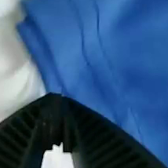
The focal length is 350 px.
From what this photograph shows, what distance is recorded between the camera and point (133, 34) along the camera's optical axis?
143 millimetres

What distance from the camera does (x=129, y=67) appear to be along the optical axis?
14.8cm

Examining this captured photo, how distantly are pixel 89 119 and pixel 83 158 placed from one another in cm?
1.9

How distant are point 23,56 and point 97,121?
5.6 centimetres

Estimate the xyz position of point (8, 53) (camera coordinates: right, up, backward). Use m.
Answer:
(-0.033, 0.014, -0.157)

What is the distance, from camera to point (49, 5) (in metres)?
0.137

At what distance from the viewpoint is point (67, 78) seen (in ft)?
0.471

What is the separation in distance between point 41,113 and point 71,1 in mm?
46

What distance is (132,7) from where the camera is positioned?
0.139 meters

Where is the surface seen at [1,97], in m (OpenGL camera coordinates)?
(-0.039, -0.006, -0.166)

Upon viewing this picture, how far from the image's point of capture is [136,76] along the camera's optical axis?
0.150 metres

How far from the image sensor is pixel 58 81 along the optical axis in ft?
0.472

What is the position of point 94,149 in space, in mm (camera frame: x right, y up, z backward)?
(3, -19, -104)

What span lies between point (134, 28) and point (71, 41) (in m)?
0.026

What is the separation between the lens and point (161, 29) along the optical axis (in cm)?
14.5

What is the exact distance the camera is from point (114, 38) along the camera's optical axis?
142mm

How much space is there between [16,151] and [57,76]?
0.154 feet
